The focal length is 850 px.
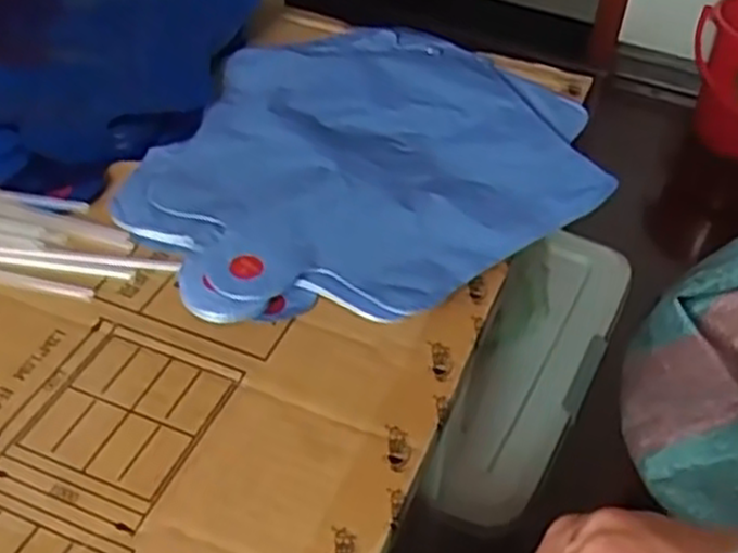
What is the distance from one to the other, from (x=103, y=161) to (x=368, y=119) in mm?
154

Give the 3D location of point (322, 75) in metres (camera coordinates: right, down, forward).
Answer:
(-0.029, -0.128, 0.547)

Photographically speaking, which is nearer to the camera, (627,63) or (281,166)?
(281,166)

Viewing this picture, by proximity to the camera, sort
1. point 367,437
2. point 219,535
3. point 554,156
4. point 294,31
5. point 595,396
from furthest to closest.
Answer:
point 595,396 → point 294,31 → point 554,156 → point 367,437 → point 219,535

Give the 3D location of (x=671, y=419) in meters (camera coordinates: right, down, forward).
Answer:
(0.234, 0.110, 0.654)

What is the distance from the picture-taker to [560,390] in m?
0.908

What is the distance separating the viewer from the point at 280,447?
13.40 inches

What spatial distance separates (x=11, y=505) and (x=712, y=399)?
0.499 m

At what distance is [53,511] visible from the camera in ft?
1.030

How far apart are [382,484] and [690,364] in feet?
1.234

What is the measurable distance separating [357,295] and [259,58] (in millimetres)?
223

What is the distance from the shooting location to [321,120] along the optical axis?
505 millimetres

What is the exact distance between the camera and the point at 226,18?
563 millimetres

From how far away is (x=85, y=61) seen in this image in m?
0.536

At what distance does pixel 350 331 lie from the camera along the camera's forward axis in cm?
38.9

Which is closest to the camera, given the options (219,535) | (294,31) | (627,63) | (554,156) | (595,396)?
(219,535)

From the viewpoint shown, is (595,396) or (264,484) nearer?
(264,484)

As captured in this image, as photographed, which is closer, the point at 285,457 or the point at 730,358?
the point at 285,457

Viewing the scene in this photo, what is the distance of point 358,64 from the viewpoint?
1.837 feet

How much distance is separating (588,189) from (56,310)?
279 millimetres

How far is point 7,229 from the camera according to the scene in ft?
1.357

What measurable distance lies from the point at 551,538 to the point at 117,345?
206 mm

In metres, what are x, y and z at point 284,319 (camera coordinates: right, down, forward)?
(-0.038, 0.020, 0.389)
